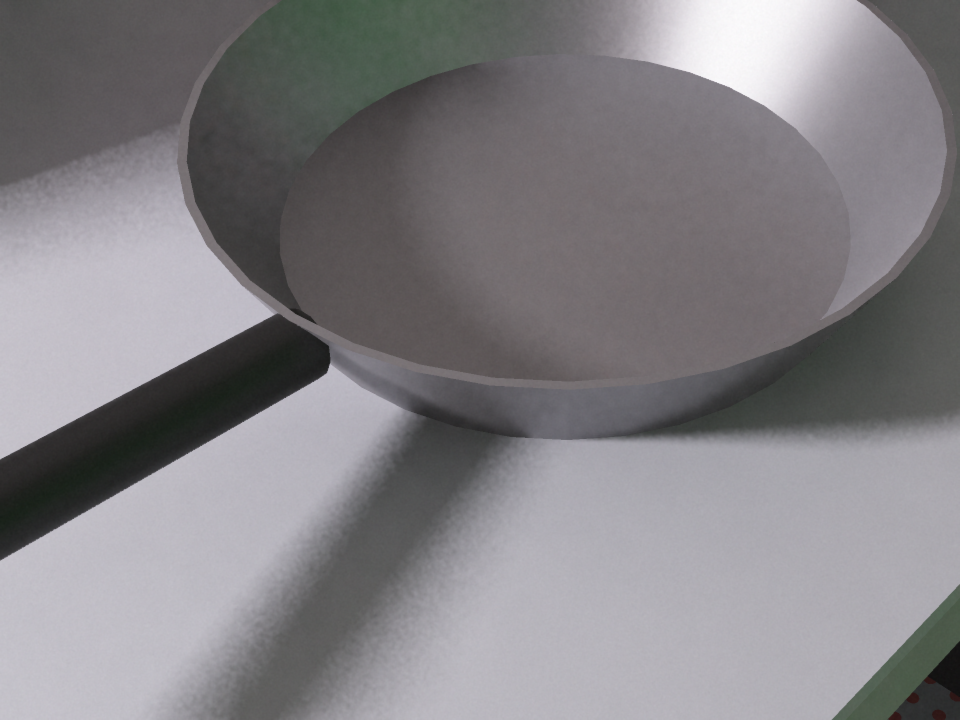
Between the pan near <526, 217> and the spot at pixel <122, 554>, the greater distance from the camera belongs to the pan near <526, 217>.
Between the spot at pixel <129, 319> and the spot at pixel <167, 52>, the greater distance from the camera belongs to the spot at pixel <167, 52>.
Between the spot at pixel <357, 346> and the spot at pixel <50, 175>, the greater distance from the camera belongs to the spot at pixel <50, 175>.
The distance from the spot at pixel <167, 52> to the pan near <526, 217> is 17 cm.
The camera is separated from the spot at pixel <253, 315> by 56 cm.
